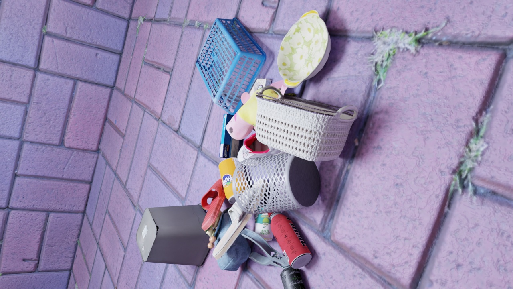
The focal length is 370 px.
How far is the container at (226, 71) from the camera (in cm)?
134.2
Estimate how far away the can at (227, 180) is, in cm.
121.6
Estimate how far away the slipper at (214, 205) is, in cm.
123.3
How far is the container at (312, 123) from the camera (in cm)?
91.3
